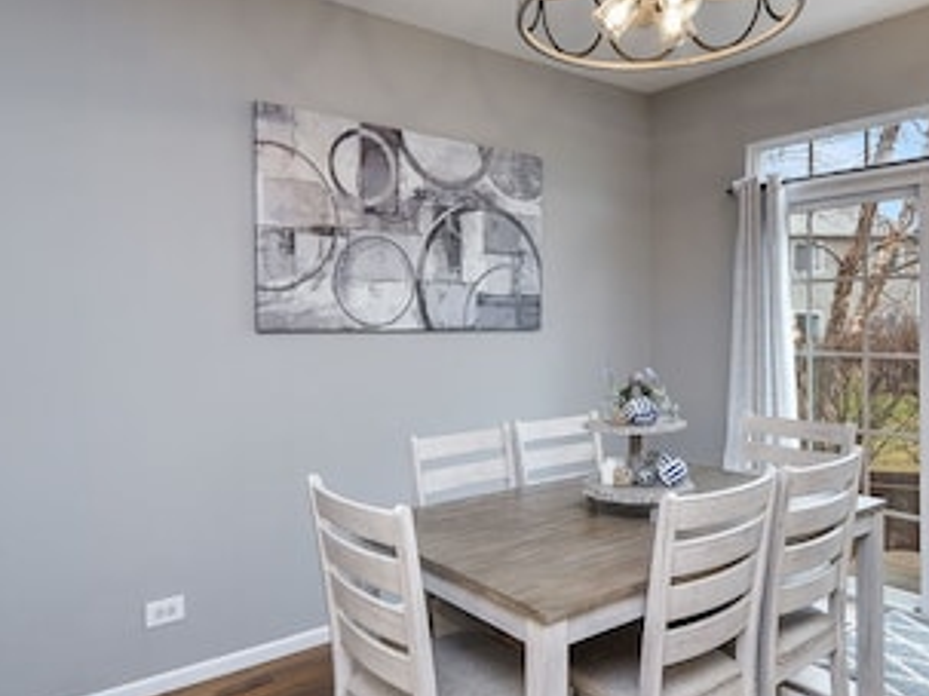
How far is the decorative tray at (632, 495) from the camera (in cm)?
229.0
